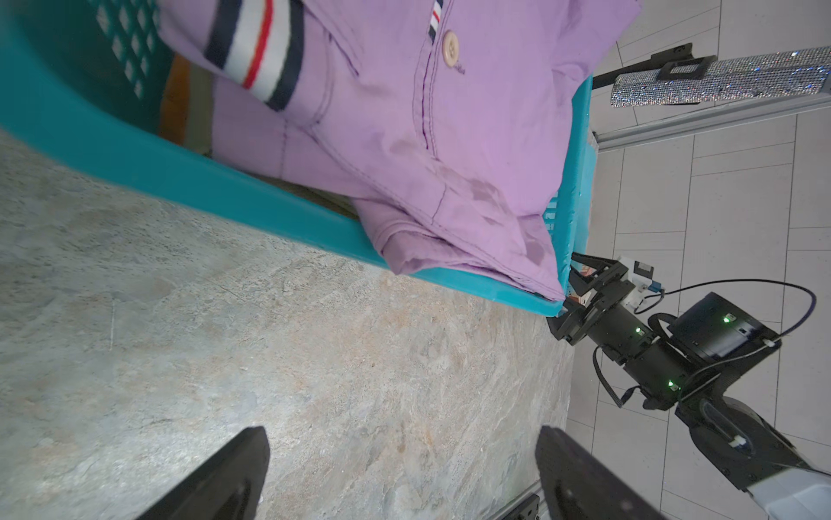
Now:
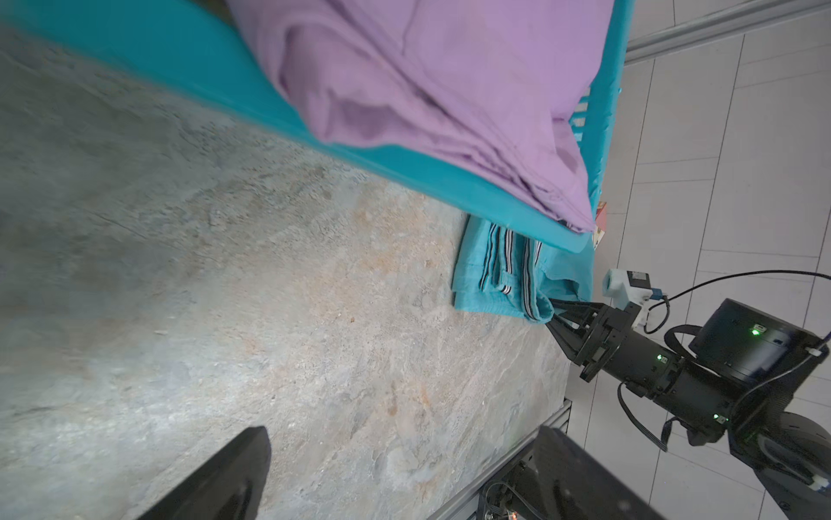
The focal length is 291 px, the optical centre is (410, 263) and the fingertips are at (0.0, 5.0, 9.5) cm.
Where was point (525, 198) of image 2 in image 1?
[506, 281]
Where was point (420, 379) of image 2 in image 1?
[425, 421]
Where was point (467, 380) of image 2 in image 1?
[467, 425]
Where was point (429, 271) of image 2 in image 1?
[434, 326]
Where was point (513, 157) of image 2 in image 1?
[493, 263]
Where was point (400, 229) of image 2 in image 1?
[412, 291]
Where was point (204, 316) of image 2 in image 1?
[271, 357]
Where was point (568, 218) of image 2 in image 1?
[540, 292]
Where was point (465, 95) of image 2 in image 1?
[464, 238]
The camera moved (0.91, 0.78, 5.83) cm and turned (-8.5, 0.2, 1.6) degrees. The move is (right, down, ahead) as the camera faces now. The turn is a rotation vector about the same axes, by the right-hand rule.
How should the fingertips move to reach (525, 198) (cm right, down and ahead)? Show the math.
Match in image 1: (506, 281)
Lens distortion: small, but non-square pixels can throw off triangulation
Depth ≈ 12.6 cm
Right of the camera ≈ 5.0 cm
Down from the camera ≈ -2.6 cm
Offset = (right, down, depth) - fingertips = (5.0, -2.6, 12.6) - (0.0, 5.0, 9.5) = (5.0, -7.6, 3.1) cm
Between the fingers? no
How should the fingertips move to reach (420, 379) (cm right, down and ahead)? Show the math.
Match in image 1: (425, 421)
Lens distortion: small, but non-square pixels can throw off triangulation
Depth ≈ 27.3 cm
Right of the camera ≈ 1.0 cm
Down from the camera ≈ 10.2 cm
Offset = (right, down, depth) - fingertips = (1.0, 10.2, 27.3) - (0.0, 5.0, 9.5) = (1.0, 5.2, 17.8) cm
Between the fingers? no
